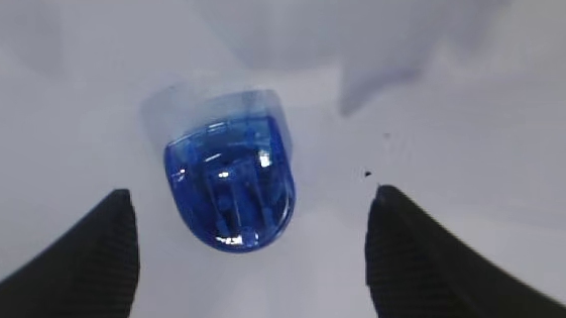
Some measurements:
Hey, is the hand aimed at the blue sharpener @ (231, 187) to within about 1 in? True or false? True.
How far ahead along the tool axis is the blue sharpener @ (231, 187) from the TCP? It's 26 mm.
